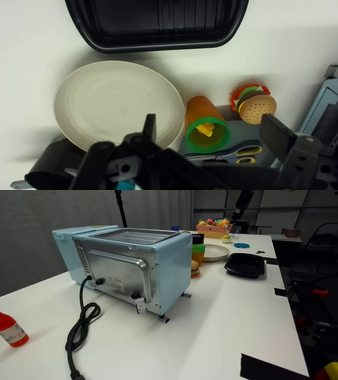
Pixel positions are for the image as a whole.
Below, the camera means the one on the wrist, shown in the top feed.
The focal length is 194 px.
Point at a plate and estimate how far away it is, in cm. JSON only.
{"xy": [116, 100], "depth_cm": 39.2}
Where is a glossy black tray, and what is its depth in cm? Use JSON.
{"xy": [158, 23], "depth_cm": 31.4}
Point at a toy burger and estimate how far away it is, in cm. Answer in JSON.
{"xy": [255, 105], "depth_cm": 35.1}
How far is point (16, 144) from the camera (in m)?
0.452
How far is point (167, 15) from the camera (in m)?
0.306
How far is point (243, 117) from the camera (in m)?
0.370
